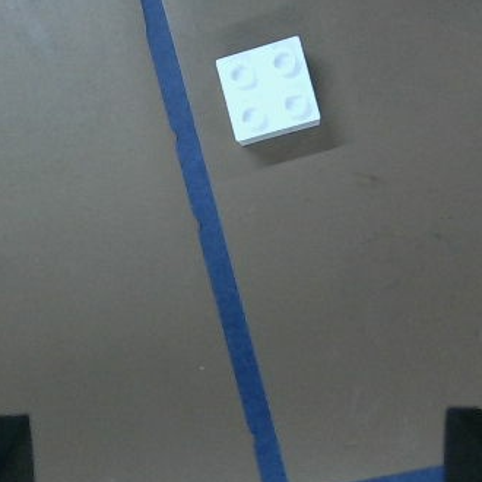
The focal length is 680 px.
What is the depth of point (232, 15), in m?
0.27
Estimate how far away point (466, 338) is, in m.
0.25
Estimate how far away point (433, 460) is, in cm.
25.1
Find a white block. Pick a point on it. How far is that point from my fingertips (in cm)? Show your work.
Where the fingertips would meet: pixel (234, 428), depth ≈ 16.0 cm
White block: pixel (263, 81), depth ≈ 24.6 cm
Ahead = object depth − fingertip depth = 24.6 − 16.0 = 8.6 cm
Right of the fingertips ≈ 1.7 cm
Down from the fingertips ≈ -9.5 cm
Distance = √(ahead² + right² + down²) = √(8.6² + 1.7² + (-9.5)²) = 12.9 cm
